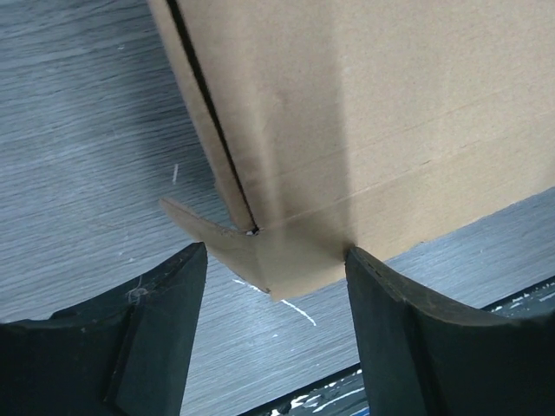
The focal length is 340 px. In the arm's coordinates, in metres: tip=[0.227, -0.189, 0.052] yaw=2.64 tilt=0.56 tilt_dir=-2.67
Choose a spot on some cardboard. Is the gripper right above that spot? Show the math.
Cardboard: pixel (376, 126)
Where the gripper would land: (272, 248)
Error right in the image ≈ 0.030 m
Error up in the image ≈ 0.055 m
Image right, in the arm's axes = (cos(yaw), sin(yaw)) = (cos(2.64), sin(2.64)) = (-0.877, 0.481)
Image up, in the arm's axes = (-sin(yaw), cos(yaw)) = (-0.481, -0.877)
Move = error right · image right + error up · image up = 0.030 · (-0.877, 0.481) + 0.055 · (-0.481, -0.877) = (-0.053, -0.034) m
Goal = tip + move = (0.227, -0.189) + (-0.053, -0.034) = (0.174, -0.223) m
Length of the move = √((-0.053)² + (-0.034)²) = 0.063 m
Lined up (within 0.02 m)? 0.063 ≥ 0.02, so no
